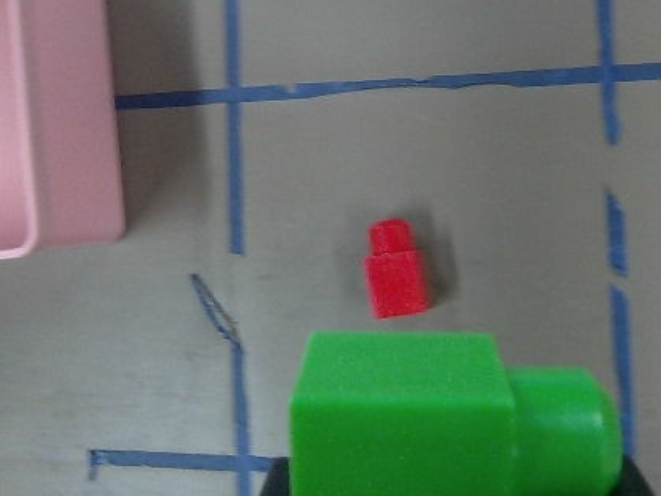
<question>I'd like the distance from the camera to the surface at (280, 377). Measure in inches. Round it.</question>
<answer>19in.</answer>
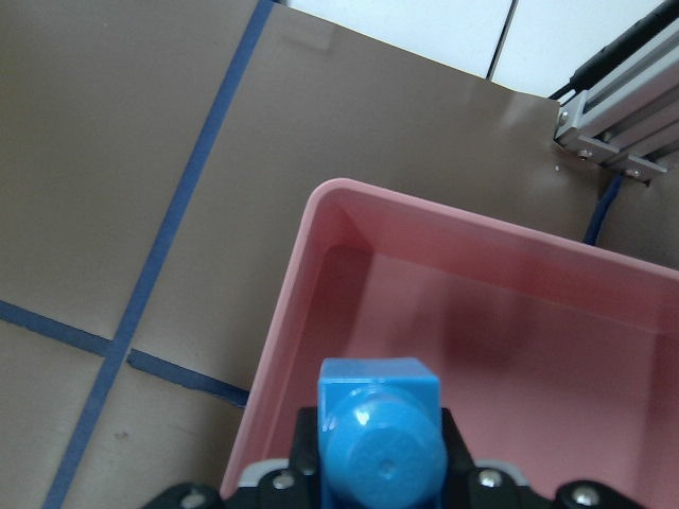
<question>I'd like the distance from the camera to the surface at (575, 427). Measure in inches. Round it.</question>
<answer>12in.</answer>
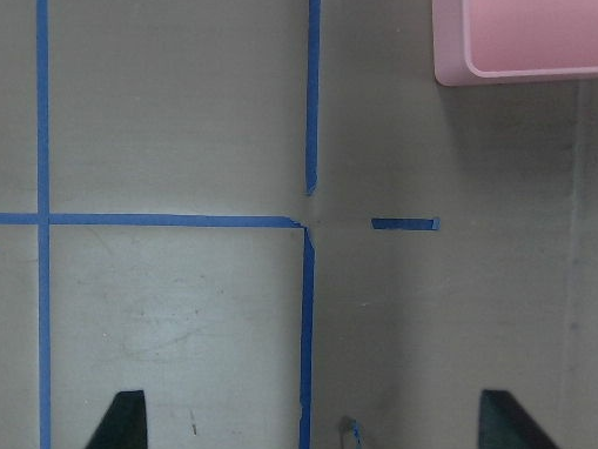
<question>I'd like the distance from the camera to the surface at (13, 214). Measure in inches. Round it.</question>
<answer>19in.</answer>
